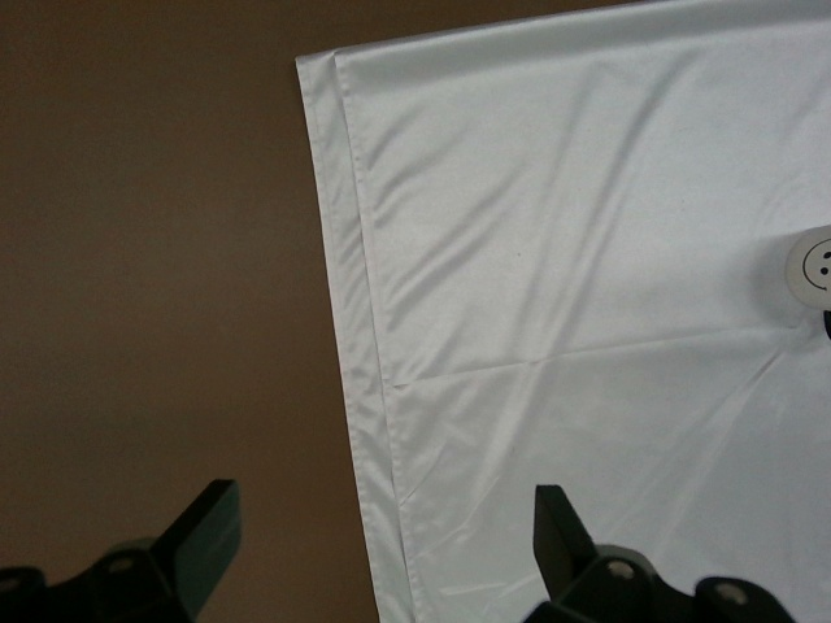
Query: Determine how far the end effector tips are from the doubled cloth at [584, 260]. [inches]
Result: roughly 16.7 in
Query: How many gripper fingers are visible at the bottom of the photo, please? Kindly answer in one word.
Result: Two
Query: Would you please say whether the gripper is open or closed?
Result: The gripper is open, with its fingers apart.
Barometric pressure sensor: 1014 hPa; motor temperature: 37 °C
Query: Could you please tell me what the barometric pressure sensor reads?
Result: The barometric pressure sensor reads 1014 hPa.
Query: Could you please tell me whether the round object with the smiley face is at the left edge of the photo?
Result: No, it's at the right edge.
